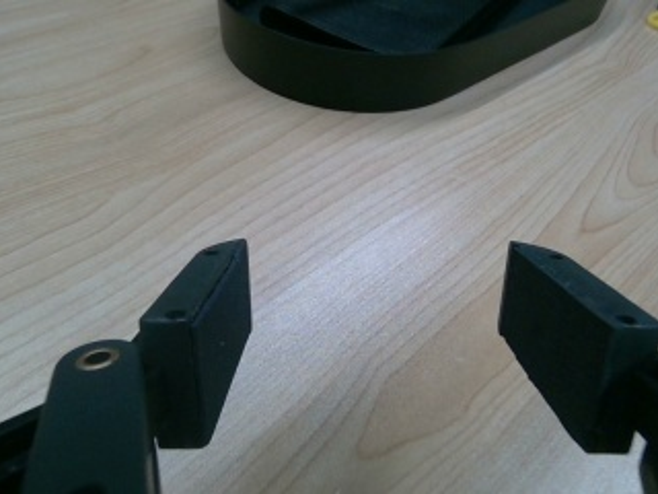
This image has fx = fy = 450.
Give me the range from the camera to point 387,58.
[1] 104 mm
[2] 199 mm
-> [2] 199 mm
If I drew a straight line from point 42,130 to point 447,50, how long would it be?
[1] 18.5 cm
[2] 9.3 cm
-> [1] 18.5 cm
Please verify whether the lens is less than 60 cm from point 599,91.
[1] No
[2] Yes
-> [2] Yes
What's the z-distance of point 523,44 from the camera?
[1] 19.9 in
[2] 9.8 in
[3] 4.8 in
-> [2] 9.8 in
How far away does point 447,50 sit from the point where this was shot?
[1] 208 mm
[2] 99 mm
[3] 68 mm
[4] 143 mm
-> [1] 208 mm
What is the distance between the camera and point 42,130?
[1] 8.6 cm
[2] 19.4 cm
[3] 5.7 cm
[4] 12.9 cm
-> [2] 19.4 cm
